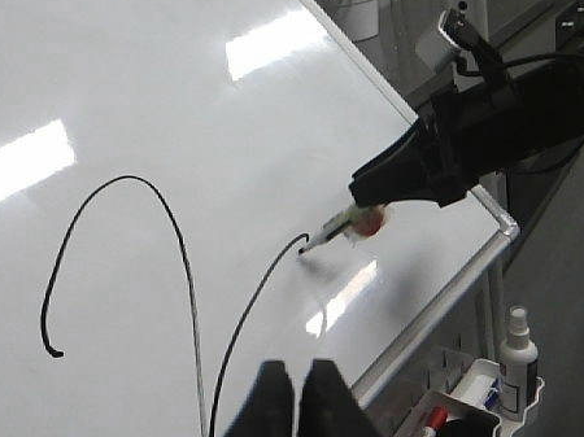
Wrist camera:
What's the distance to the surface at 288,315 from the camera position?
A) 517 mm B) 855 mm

A

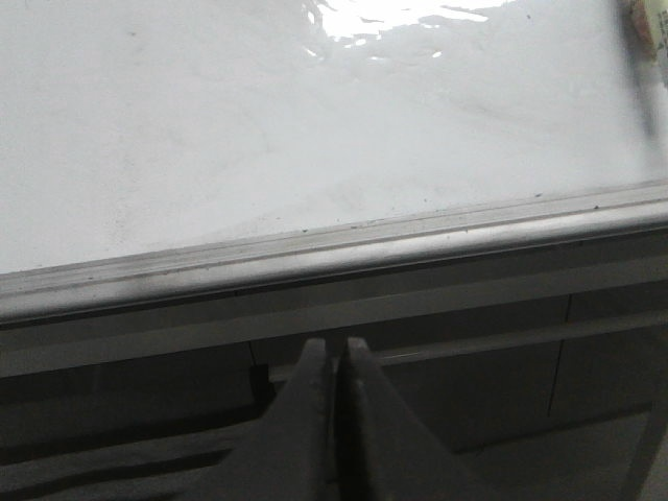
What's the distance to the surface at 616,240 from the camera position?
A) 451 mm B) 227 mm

B

